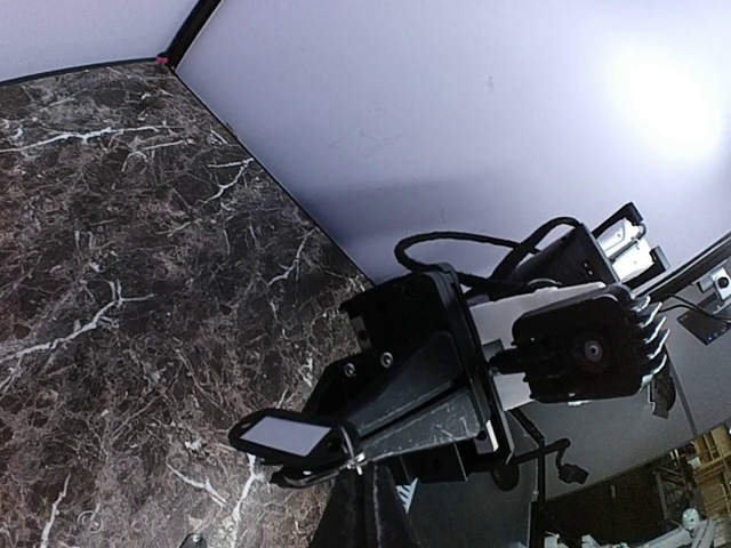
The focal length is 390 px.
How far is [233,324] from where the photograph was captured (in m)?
0.463

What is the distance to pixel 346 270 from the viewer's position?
703 millimetres

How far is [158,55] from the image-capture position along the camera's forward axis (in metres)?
0.651

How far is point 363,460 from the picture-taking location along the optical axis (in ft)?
0.389

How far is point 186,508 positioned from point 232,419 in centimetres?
11.4

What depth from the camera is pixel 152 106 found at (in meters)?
0.554

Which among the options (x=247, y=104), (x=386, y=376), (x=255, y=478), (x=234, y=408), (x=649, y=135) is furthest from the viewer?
(x=247, y=104)

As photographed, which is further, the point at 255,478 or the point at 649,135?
the point at 649,135

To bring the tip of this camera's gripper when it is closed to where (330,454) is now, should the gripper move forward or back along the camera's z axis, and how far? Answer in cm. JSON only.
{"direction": "forward", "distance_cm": 1.8}

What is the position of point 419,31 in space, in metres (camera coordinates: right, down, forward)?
(0.106, -0.410, 0.565)

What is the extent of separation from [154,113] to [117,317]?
0.375m

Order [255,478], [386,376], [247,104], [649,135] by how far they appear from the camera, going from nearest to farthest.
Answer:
[386,376] → [255,478] → [649,135] → [247,104]

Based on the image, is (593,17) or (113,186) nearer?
(113,186)

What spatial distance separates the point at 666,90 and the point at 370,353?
69.2 centimetres

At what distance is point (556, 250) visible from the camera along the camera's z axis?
20.1 centimetres

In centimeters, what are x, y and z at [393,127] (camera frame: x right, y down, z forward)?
(6.5, -26.3, 65.9)

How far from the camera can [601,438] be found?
1.056m

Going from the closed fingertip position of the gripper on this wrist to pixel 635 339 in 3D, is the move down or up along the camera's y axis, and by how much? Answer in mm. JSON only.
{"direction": "up", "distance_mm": 35}

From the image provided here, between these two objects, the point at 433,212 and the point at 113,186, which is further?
the point at 433,212

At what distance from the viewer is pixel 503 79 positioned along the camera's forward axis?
0.563 meters

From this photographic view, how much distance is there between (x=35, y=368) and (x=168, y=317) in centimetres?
16.3

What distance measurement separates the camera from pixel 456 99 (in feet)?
1.982

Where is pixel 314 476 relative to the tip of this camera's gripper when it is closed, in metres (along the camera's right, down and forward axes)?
(-0.015, 0.008, 0.017)

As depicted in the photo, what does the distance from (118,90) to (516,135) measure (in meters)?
0.671

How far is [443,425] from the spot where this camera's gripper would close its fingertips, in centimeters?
5.4

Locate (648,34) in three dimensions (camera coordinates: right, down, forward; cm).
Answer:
(48.2, -39.8, 43.5)

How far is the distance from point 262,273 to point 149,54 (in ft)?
1.739
